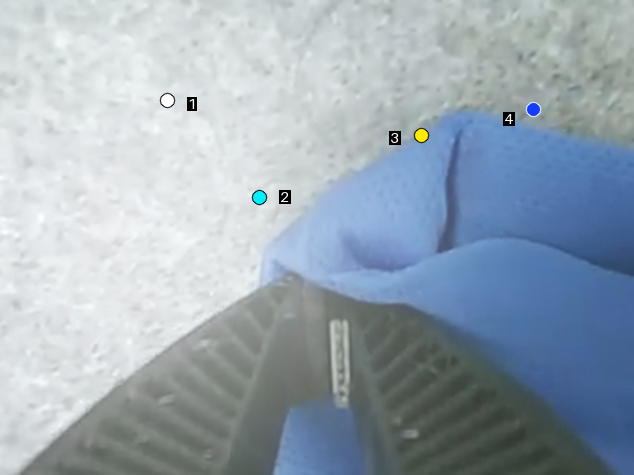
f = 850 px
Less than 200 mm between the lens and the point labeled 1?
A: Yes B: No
A
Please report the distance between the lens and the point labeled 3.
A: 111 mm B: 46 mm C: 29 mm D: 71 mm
A
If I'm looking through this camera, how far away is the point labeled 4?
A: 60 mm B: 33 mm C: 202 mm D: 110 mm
D
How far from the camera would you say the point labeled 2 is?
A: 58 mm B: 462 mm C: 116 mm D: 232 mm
C
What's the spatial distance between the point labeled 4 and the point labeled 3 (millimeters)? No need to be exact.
15 mm
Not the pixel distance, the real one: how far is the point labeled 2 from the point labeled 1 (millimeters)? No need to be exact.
18 mm
